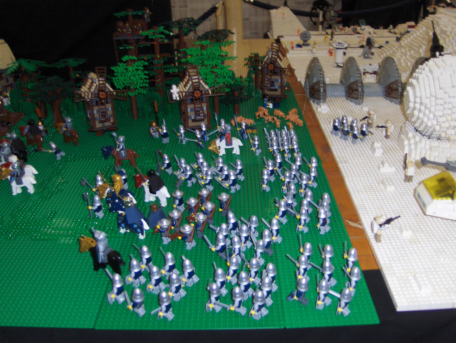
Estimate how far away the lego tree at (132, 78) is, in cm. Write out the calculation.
Edges: (130, 55), (131, 96)
Real size ≈ 11.6 cm
Apparent size = √((131 - 130)² + (96 - 55)²) = 41 px
Focal length ≈ 460 px
Depth = focal length × real size / apparent size = 460 × 11.6 / 41 = 130.1 cm
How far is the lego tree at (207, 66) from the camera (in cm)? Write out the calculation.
Edges: (183, 57), (233, 57)
Real size ≈ 14.2 cm
Apparent size = 233 - 183 = 50 px
Depth = focal length × real size / apparent size = 460 × 14.2 / 50 = 130.6 cm
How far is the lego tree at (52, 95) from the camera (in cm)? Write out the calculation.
Edges: (35, 83), (64, 121)
Real size ≈ 12.9 cm
Apparent size = √((64 - 35)² + (121 - 83)²) = 48 px
Depth = focal length × real size / apparent size = 460 × 12.9 / 48 = 123.6 cm
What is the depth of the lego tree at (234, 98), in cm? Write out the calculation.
Edges: (245, 78), (227, 104)
Real size ≈ 9.1 cm
Apparent size = √((245 - 227)² + (104 - 78)²) = 32 px
Depth = focal length × real size / apparent size = 460 × 9.1 / 32 = 130.8 cm
